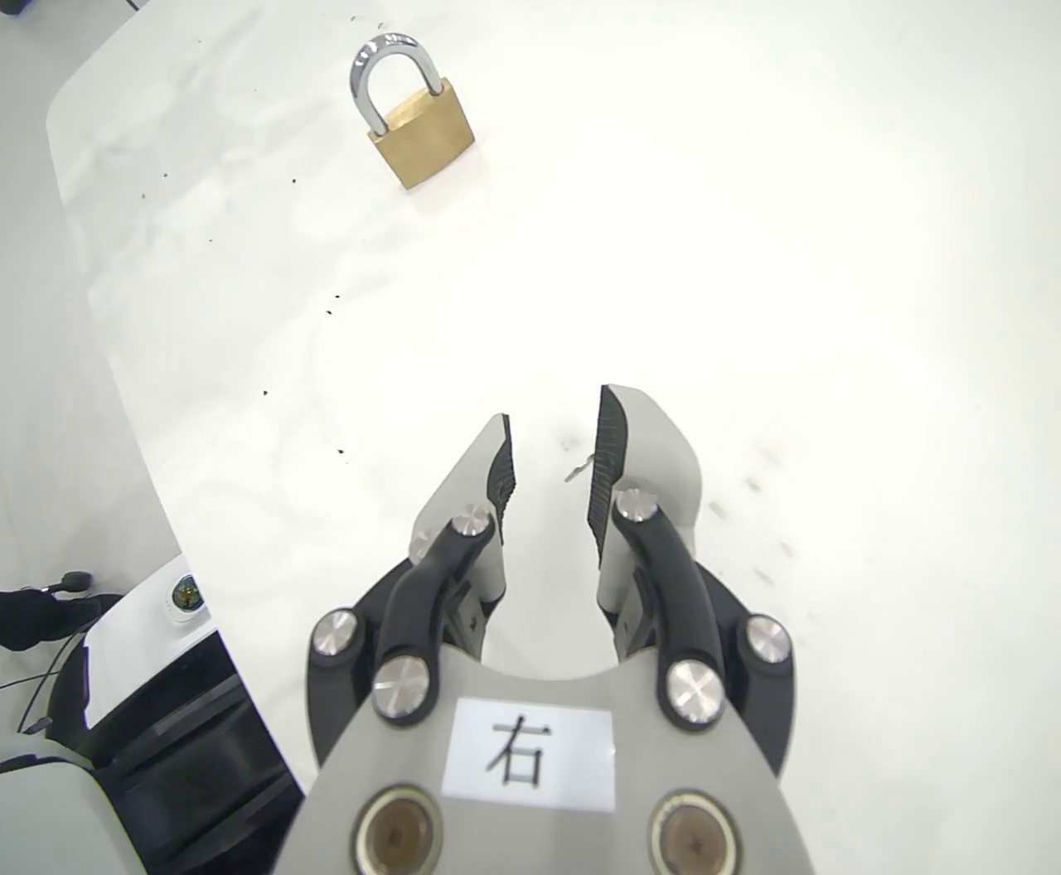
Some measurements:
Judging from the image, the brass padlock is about 0.061 m long.
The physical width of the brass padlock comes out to 0.040 m.
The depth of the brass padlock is 0.181 m.
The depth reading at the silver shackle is 0.144 m.
